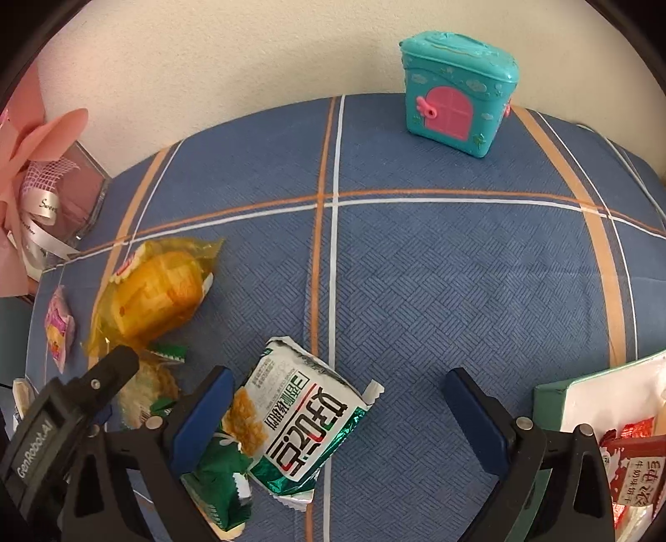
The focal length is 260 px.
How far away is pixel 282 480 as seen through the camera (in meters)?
0.085

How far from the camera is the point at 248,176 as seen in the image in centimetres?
17.8

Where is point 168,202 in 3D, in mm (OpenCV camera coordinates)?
(-158, -85, 190)

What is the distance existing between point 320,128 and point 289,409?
20.9cm

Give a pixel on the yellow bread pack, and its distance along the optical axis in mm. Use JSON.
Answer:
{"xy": [162, 292], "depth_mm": 109}

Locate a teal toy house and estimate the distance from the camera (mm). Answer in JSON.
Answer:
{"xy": [458, 91], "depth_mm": 112}

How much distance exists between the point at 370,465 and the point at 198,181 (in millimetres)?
249

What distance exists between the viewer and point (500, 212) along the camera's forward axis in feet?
0.440

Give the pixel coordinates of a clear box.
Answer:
(50,187)

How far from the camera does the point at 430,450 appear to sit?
0.333 ft

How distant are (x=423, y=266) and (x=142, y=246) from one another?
15.9 cm

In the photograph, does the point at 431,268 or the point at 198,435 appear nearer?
the point at 198,435

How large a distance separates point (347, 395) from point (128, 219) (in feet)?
0.922

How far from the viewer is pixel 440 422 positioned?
0.346ft

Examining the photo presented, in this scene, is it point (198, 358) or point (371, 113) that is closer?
point (198, 358)

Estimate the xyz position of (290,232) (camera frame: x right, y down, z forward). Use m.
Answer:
(-0.029, -0.037, 0.151)

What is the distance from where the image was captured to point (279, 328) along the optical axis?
13.3 cm

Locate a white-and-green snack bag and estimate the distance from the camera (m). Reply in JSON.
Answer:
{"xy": [303, 425], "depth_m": 0.093}

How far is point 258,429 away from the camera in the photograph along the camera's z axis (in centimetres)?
9.5

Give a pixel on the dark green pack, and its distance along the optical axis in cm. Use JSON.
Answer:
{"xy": [220, 479], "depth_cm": 7.3}

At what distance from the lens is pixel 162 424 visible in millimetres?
60

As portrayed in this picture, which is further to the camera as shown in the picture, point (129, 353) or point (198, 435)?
point (129, 353)

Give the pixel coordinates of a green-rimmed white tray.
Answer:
(553,400)
